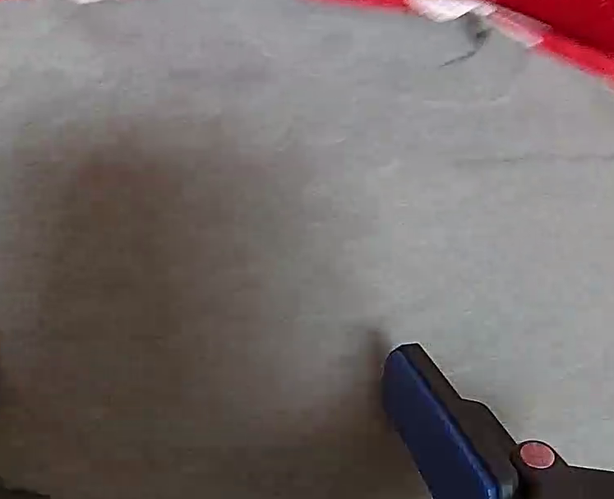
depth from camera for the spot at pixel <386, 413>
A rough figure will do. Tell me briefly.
5 inches or so.
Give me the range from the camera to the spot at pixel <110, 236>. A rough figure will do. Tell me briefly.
Close to 5 inches.
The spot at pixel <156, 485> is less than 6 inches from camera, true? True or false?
true
